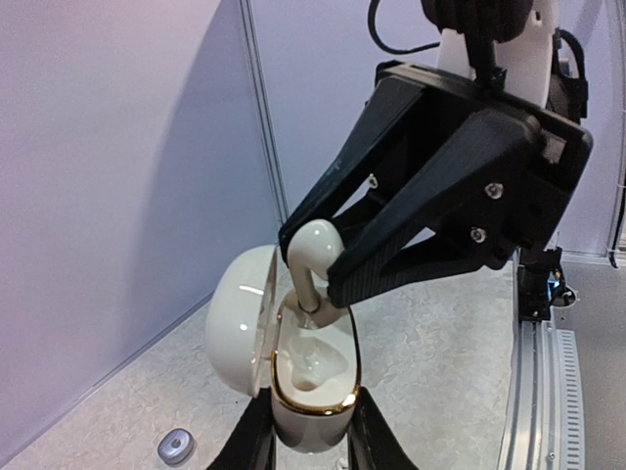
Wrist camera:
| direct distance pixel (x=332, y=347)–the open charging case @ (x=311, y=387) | 1.4 centimetres. |
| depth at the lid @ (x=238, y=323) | 7.7 centimetres. |
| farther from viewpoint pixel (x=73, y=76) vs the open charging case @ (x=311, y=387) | Pixel (x=73, y=76). |
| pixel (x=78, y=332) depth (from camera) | 54.6 centimetres. |
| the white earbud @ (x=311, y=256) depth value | 9.3 centimetres. |
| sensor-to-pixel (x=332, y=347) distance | 8.5 centimetres. |
